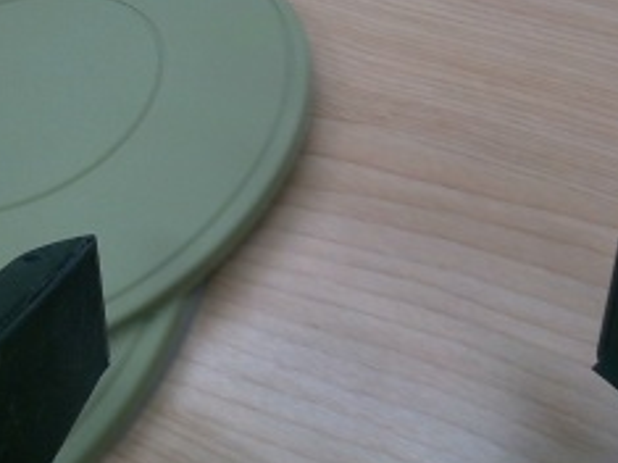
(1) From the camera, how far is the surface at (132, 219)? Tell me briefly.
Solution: 13.6 centimetres, roughly.
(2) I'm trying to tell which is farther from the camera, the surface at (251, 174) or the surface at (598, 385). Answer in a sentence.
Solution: The surface at (251, 174) is farther.
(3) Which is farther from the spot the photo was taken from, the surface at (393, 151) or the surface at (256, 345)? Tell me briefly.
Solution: The surface at (393, 151), by depth.
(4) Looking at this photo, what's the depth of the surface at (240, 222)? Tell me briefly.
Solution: About 13.4 centimetres.
